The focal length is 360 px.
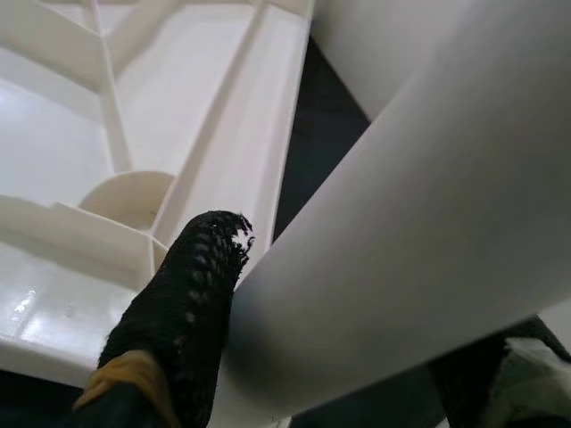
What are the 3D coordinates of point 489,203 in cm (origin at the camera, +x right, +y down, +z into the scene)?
(2.9, -0.1, 5.1)

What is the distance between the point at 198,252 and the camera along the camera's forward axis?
0.230ft

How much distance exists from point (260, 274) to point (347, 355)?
2.3 cm

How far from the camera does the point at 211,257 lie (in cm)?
7.1

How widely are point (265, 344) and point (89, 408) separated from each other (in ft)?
0.105

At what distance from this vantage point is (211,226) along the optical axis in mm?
78

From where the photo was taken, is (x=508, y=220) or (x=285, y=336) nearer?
(x=508, y=220)

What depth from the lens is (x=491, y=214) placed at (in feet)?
0.168

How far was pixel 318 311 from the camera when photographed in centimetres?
6.5

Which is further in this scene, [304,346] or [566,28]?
[304,346]

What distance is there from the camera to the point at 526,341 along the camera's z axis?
0.061 meters

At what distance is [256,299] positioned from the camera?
7.3cm

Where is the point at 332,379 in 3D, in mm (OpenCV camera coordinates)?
(9, 33, 71)

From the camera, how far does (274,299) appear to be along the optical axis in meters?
0.071

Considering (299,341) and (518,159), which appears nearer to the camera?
(518,159)

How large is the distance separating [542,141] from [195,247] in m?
0.058

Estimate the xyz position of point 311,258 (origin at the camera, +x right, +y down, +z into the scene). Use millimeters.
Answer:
(5, 8, 63)

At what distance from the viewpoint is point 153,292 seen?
62 millimetres

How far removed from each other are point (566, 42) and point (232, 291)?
66 millimetres

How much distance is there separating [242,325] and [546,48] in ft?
0.219
